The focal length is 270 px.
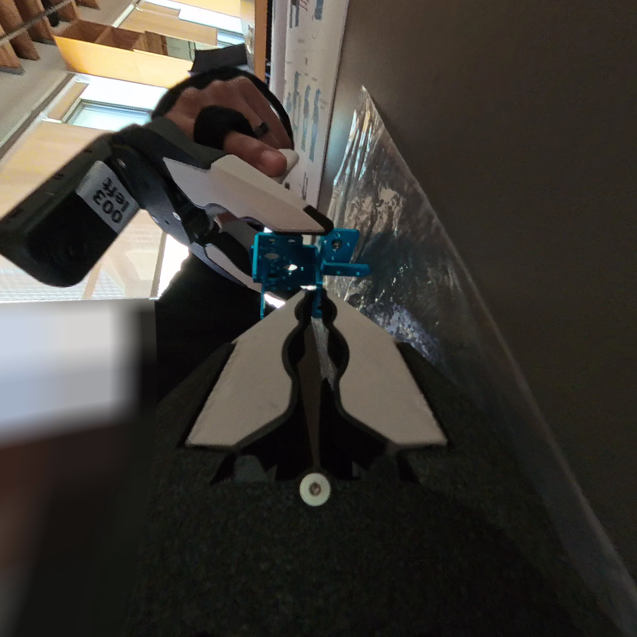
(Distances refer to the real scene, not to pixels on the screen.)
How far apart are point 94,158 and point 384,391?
0.229 m

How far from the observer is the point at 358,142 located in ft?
0.525

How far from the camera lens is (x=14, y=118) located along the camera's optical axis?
2666 mm

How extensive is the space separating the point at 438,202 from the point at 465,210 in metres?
0.014

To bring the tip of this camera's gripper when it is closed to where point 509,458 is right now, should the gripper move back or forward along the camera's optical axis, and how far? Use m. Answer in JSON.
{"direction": "back", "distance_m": 0.092}

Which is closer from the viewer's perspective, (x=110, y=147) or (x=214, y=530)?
(x=214, y=530)

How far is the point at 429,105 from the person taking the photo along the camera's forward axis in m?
0.101

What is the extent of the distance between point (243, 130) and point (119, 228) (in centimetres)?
11.7

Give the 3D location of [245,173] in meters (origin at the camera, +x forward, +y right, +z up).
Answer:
(0.129, -0.035, 0.070)

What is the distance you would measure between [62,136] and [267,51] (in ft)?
10.541

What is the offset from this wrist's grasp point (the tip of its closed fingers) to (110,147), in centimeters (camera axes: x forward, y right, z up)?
(1.8, -13.1, 9.4)

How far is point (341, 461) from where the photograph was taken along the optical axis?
213mm

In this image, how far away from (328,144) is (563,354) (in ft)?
0.713

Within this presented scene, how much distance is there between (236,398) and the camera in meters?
0.075

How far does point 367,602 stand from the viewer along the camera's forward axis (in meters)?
0.039

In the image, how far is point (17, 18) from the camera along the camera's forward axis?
3019 millimetres

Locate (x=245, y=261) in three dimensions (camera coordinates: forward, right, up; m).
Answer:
(0.195, -0.054, 0.042)

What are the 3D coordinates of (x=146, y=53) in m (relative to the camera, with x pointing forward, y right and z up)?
(3.303, -2.126, 3.270)

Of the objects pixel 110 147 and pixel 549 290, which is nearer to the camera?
pixel 549 290

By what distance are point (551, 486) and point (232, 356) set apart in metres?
0.094

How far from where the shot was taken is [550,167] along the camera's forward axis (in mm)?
63

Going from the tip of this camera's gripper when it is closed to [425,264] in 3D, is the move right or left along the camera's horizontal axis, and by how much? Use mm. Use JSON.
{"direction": "right", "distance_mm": 44}

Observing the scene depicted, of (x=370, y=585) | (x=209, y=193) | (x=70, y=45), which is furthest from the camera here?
(x=70, y=45)

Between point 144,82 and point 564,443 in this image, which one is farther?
point 144,82

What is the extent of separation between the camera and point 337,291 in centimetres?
20.5

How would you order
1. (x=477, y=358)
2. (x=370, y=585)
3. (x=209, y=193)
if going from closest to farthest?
(x=370, y=585) < (x=477, y=358) < (x=209, y=193)

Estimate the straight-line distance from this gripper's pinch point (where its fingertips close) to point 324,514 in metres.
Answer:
0.115
